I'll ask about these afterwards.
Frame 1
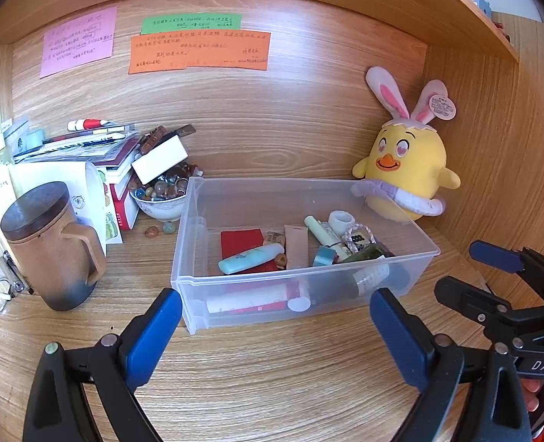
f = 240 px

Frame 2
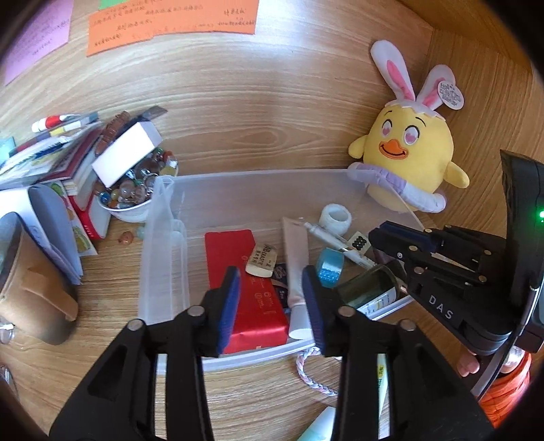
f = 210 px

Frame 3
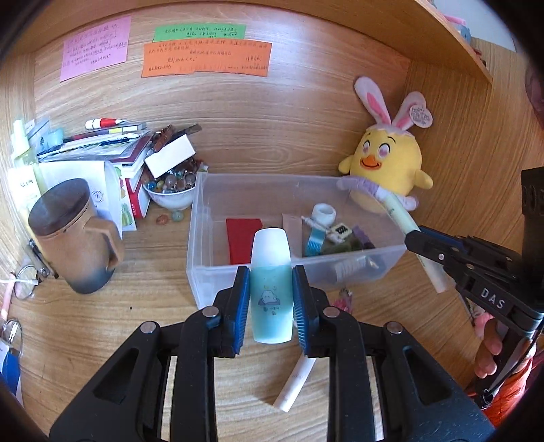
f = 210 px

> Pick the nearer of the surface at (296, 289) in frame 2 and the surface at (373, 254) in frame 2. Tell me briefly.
The surface at (296, 289) in frame 2 is in front.
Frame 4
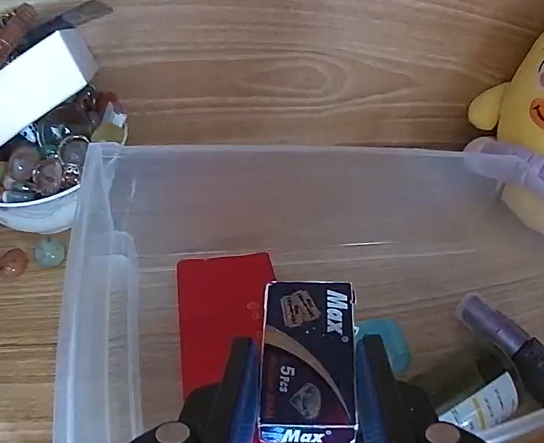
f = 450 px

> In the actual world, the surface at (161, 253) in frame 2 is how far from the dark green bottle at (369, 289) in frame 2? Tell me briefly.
Roughly 18 cm in a straight line.
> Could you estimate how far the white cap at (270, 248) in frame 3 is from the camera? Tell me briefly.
Around 13 cm.
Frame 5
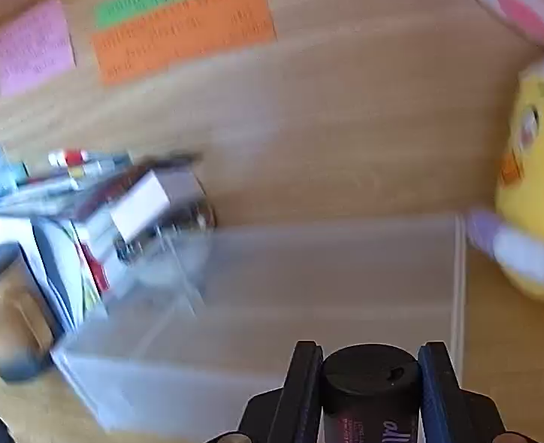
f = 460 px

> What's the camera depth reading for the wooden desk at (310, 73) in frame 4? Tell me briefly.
31 cm or so.
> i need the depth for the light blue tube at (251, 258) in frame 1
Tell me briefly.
Roughly 23 cm from the viewpoint.
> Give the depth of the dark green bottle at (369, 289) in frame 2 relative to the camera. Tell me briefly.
Roughly 16 cm.
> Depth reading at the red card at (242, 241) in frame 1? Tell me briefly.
Around 29 cm.
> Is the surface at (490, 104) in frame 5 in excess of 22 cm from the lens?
Yes
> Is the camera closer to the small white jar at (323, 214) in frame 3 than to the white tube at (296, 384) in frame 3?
No
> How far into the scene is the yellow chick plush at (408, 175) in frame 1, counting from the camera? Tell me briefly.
Depth: 31 cm.
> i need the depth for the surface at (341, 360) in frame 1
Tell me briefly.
18 cm.
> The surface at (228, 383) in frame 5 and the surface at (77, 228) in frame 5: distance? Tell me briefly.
Straight line: 29 cm.
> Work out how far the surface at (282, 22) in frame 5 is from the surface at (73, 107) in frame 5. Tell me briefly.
It comes to 28 cm.
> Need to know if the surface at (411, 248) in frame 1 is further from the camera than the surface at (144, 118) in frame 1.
No
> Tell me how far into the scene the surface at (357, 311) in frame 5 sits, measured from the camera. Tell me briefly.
About 36 cm.
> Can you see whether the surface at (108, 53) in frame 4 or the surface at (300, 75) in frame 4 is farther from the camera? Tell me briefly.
The surface at (300, 75) in frame 4 sits farther back.
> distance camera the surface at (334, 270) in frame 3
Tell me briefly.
Its depth is about 21 cm.
